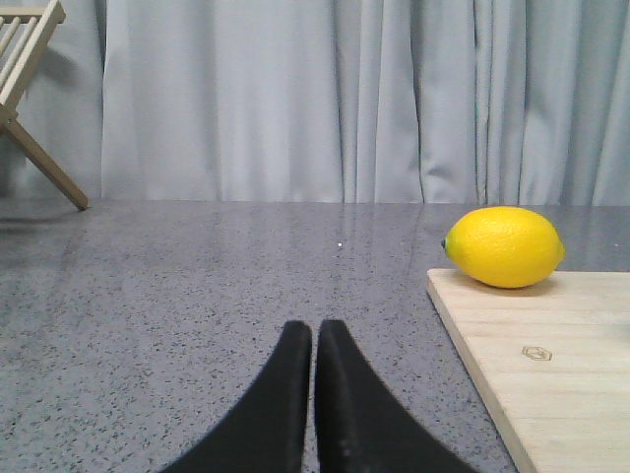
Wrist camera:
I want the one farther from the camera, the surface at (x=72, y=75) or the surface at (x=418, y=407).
the surface at (x=72, y=75)
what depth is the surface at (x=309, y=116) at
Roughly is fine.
72 cm
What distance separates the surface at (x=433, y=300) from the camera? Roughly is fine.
40 cm
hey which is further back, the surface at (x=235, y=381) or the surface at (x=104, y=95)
the surface at (x=104, y=95)
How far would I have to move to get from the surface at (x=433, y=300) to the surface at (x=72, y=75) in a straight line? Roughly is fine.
60 cm
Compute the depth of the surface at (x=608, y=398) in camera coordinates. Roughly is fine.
26 cm
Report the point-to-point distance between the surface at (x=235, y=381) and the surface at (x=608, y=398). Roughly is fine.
21 cm
